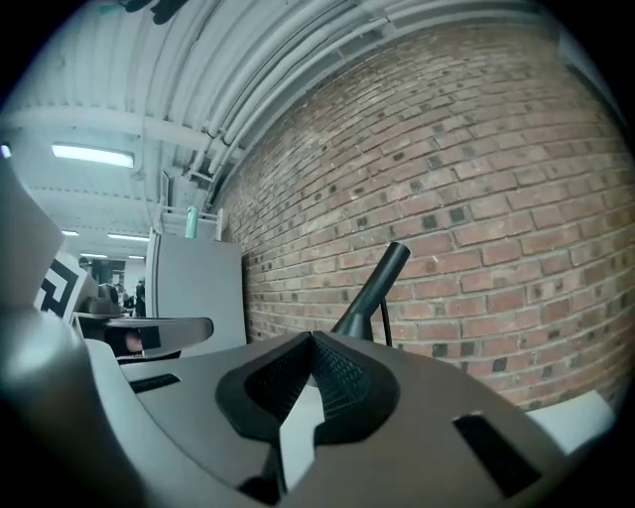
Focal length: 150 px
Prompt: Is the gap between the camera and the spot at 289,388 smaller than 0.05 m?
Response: no

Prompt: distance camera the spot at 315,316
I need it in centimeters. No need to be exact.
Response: 57 cm

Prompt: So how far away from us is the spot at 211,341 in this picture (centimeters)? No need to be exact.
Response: 64 cm

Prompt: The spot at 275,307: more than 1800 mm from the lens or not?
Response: no

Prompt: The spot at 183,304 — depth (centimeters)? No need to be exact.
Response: 58 cm

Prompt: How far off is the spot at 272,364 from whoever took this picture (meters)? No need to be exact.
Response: 0.06 m

